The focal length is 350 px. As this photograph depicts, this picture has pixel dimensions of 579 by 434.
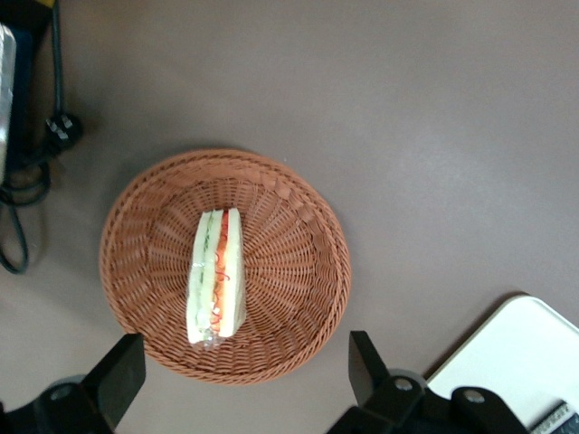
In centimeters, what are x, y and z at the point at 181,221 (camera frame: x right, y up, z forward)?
(-13.6, 0.0, 43.1)

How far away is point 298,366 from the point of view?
1.411 feet

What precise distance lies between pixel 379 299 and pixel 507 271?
169 mm

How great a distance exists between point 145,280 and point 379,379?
1.318 ft

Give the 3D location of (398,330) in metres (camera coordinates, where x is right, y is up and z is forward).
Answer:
(0.146, -0.149, 0.479)

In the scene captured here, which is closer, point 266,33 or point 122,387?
point 122,387

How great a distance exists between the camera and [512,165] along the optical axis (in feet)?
1.372

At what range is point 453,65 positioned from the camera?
39.3cm

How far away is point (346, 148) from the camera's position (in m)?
0.419

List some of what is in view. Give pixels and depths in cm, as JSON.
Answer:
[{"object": "sandwich", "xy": [216, 271], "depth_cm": 36.9}]

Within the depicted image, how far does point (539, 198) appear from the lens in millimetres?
427

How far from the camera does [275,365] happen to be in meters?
0.434

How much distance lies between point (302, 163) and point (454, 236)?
0.214m

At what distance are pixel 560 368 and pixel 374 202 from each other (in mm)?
357

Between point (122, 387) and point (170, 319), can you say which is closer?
point (122, 387)

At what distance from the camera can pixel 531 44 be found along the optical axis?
38.5 centimetres

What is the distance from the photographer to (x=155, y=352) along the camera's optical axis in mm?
431

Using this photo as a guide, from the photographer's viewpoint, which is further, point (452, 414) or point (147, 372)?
point (147, 372)
